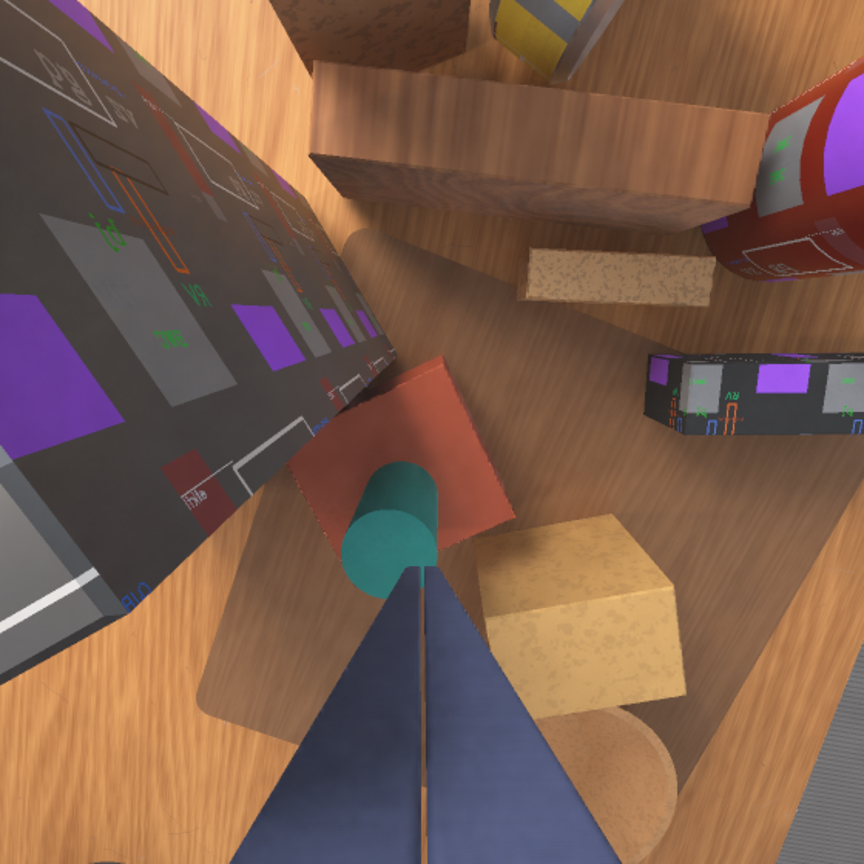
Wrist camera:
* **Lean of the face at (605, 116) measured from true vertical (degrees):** 90
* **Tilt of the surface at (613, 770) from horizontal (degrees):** 44
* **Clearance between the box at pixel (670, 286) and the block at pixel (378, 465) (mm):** 41
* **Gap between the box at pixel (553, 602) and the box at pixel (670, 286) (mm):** 98
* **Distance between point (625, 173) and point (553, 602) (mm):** 147
